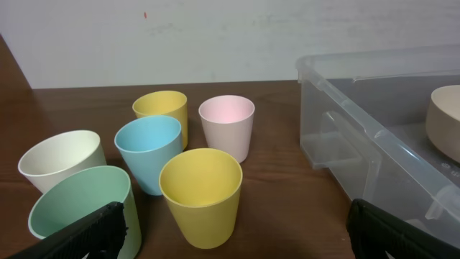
Operator: What is the separation between the fingertips and the yellow cup at 202,173? (Unit: metres) Just the number.
Robot: 0.161
Operator: Along the gripper's pointing direction, would the green cup at 98,186 lie beyond a 0.15 m advance? (yes/no)
Robot: No.
Operator: does the container at 368,89 fall within 0.6 m of gripper tips
(yes/no)
Robot: Yes.
Operator: Which direction and how far sideways to align the fingertips with the green cup at 98,186? (Unit: metres) Just the number. Positive means left.
Robot: 0.133
